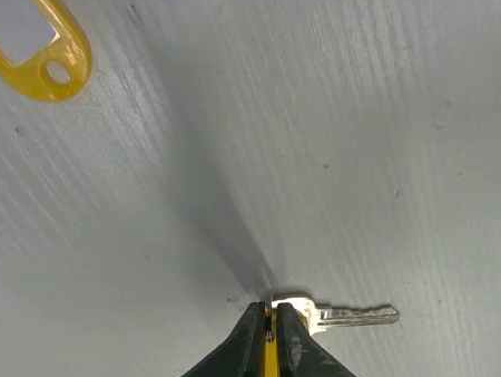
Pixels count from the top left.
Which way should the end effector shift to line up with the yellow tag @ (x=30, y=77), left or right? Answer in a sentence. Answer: From the hand's current position, the yellow tag @ (x=30, y=77) is to the left.
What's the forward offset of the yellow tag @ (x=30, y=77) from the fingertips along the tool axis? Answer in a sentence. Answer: The forward offset of the yellow tag @ (x=30, y=77) from the gripper's fingertips along the tool axis is 2.0 cm.
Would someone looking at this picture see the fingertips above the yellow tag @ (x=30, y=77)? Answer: No.
